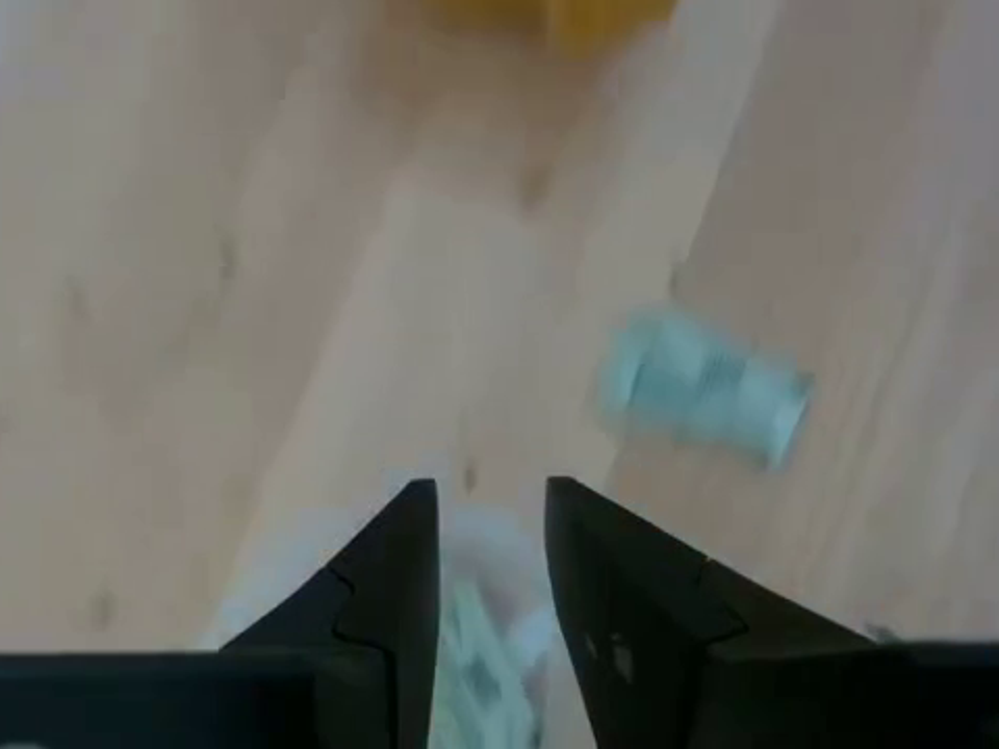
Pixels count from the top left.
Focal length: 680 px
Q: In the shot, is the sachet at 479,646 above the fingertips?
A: No
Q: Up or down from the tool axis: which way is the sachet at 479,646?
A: Down
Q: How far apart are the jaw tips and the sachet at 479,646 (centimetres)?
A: About 11 centimeters
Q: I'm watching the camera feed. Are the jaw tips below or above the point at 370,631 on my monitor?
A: Above
